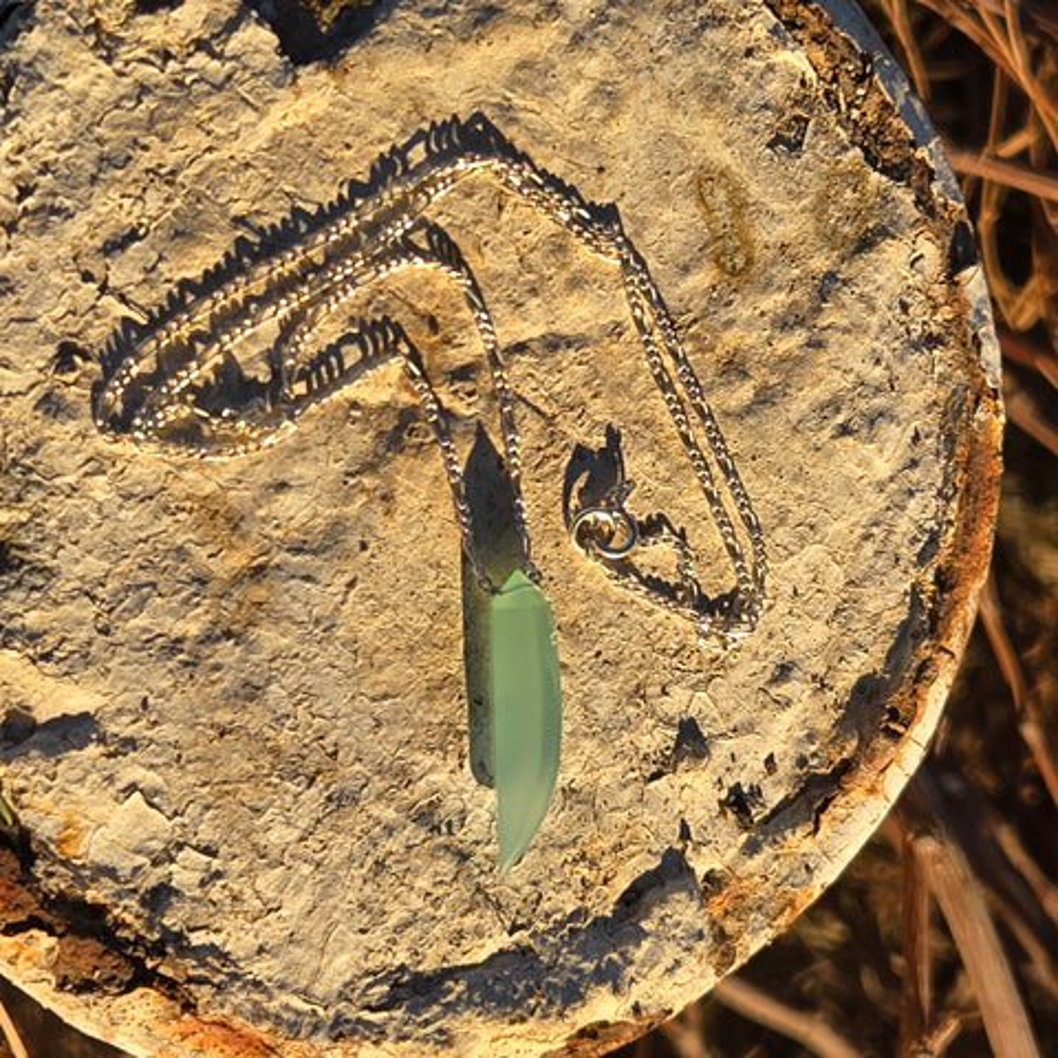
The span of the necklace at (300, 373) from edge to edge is 0.07 m.
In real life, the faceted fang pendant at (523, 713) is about 0.04 m long.
